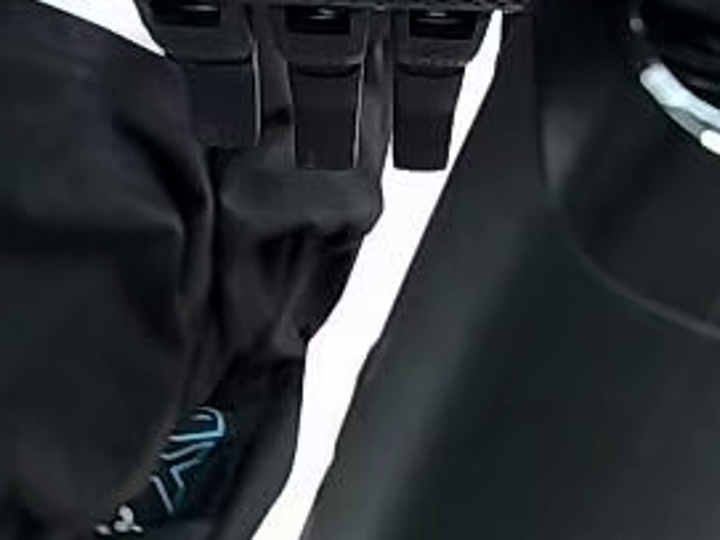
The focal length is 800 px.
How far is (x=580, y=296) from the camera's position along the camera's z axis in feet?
0.225

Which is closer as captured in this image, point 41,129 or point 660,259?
point 660,259

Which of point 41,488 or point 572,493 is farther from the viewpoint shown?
point 41,488

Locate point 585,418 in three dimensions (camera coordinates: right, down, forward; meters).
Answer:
(0.020, 0.013, 0.074)

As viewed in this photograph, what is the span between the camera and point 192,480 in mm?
359

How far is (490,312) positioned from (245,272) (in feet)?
0.835

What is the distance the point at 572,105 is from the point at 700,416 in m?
0.029

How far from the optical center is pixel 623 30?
62mm

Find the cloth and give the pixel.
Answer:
(19, 365)

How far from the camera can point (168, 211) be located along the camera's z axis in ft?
0.867

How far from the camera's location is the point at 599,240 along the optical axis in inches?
2.58

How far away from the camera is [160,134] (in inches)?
9.78

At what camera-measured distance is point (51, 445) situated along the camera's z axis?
259mm

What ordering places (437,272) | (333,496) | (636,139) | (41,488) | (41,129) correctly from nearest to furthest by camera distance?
(636,139) < (437,272) < (333,496) < (41,129) < (41,488)

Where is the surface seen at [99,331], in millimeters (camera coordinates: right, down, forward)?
(-79, 18, 256)

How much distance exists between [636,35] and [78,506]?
26.7 cm

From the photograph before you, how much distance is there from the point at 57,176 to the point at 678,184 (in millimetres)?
194

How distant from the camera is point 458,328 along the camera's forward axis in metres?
0.079
